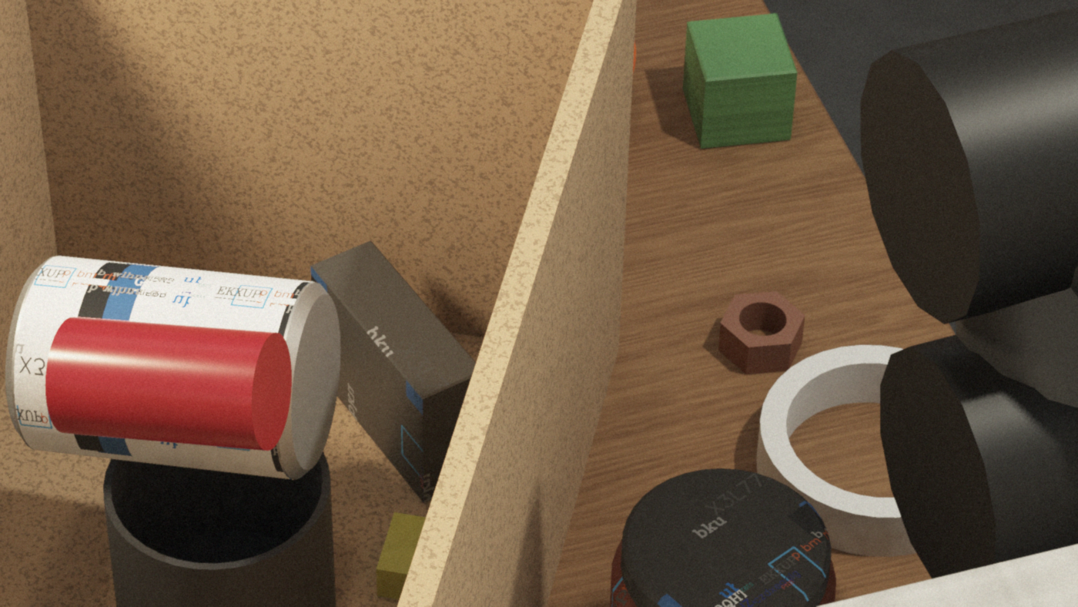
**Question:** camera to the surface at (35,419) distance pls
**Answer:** 3.8 feet.

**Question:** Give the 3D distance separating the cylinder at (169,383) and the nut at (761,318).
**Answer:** 1.1 feet.

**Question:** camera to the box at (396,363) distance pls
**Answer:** 4.1 feet.

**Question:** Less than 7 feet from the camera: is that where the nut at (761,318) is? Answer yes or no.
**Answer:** Yes.

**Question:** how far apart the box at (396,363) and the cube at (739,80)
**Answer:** 0.8 feet.

